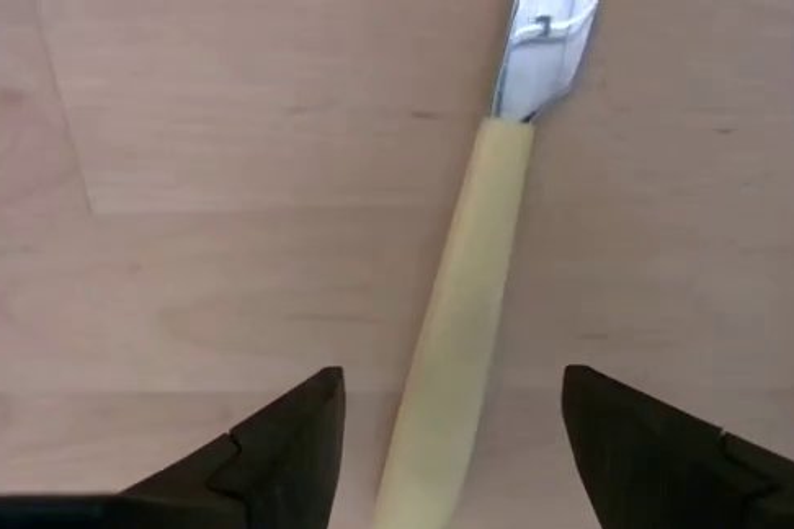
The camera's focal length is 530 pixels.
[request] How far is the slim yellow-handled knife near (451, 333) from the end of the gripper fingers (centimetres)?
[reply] 2.2cm
